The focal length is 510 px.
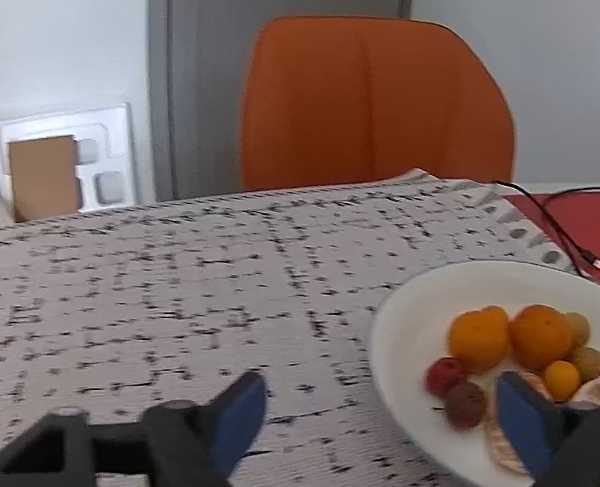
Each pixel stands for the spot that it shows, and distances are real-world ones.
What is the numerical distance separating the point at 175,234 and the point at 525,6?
108.4 cm

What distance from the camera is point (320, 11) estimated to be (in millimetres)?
1573

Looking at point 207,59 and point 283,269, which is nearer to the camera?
point 283,269

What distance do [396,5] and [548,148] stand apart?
2.800ft

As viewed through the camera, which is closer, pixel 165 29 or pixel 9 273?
pixel 9 273

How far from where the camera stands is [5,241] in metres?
0.43

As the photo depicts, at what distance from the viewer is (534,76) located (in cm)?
109.3

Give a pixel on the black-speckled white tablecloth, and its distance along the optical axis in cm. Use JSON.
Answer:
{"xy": [80, 297], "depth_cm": 35.9}

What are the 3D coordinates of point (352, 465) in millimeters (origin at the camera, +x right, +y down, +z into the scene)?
(24, 114, 243)

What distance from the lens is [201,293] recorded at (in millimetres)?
366

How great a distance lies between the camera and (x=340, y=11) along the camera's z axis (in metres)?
1.59

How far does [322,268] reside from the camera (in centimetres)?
39.7

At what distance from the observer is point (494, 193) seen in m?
0.52

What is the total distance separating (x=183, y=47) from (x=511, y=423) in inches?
63.30

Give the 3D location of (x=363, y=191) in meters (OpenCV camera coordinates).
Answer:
(0.065, -0.054, 0.525)

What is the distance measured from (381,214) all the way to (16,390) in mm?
352

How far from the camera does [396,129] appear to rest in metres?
0.81

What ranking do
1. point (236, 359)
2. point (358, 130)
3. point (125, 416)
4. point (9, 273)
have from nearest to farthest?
point (125, 416)
point (236, 359)
point (9, 273)
point (358, 130)
